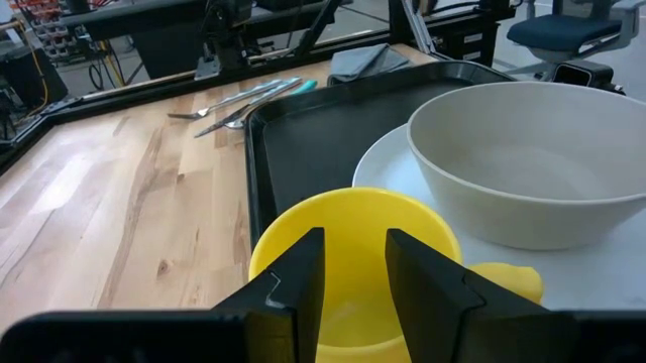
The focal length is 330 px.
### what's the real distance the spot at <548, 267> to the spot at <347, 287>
Roughly 13.5 cm.

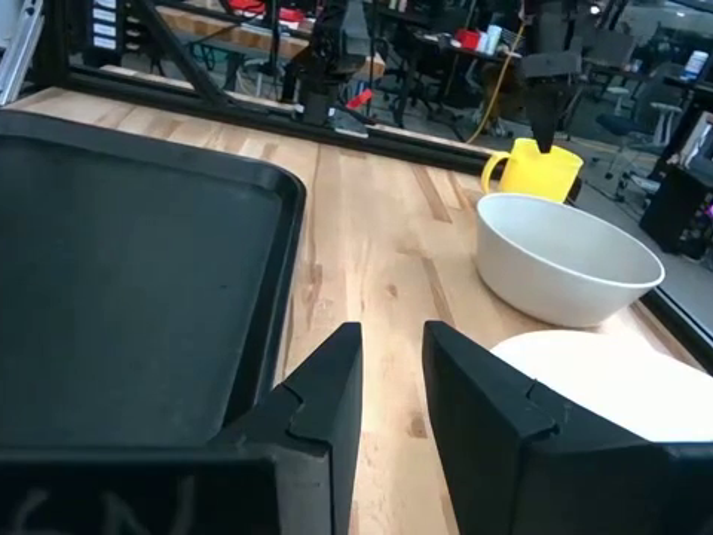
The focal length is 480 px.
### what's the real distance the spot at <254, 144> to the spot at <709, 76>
Roughly 441.1 cm.

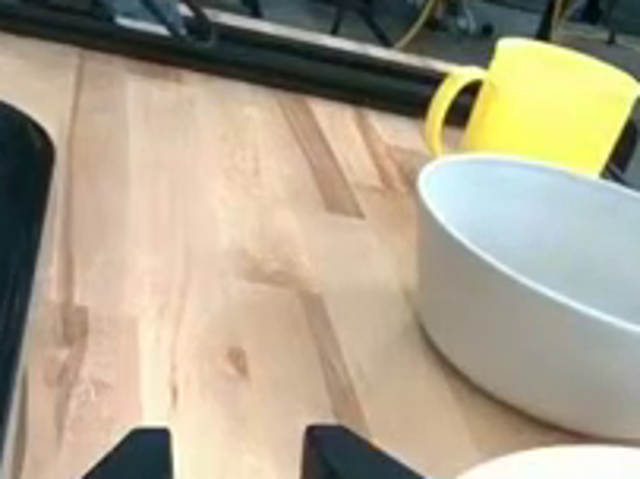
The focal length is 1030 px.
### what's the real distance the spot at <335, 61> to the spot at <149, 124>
Roughly 21.8 cm.

